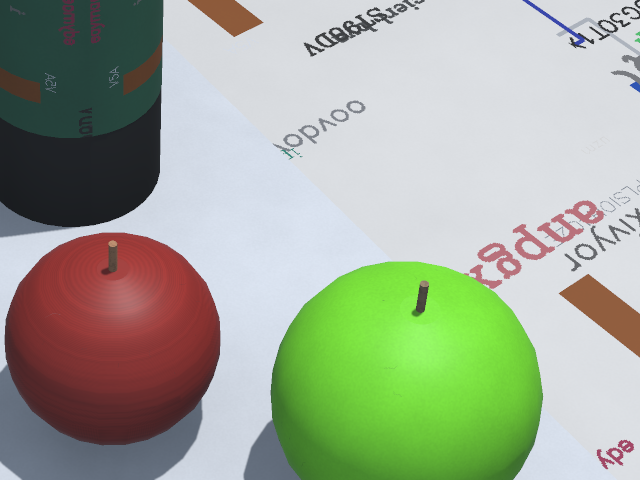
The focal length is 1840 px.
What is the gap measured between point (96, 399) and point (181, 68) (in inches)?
7.71

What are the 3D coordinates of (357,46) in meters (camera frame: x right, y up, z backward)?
(0.014, 0.073, -0.698)

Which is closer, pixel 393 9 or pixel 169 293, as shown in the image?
pixel 169 293

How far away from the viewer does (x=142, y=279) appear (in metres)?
0.52

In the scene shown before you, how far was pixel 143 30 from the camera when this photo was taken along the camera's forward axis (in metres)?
0.57

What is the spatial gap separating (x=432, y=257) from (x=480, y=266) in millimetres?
16

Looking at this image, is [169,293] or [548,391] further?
[548,391]

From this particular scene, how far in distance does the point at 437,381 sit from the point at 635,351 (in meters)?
0.13

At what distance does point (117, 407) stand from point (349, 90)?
202 millimetres

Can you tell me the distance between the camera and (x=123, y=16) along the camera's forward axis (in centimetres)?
56.4

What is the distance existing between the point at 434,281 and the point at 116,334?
90mm

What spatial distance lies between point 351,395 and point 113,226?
0.15m

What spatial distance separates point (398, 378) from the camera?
0.49m

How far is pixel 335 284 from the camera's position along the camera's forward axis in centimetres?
52.3

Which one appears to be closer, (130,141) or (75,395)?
(75,395)

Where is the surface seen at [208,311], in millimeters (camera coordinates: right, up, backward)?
(-32, -21, -535)

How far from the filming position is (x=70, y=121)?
58.5 cm

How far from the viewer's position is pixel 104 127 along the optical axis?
0.59 metres

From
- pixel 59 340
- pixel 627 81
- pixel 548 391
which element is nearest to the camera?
pixel 59 340

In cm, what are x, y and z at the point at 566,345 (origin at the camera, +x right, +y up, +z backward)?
(8.0, -3.4, -59.7)

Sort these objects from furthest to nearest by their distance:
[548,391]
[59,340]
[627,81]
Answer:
[627,81], [548,391], [59,340]

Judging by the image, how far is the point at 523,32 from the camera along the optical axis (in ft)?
2.34

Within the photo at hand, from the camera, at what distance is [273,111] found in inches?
26.30
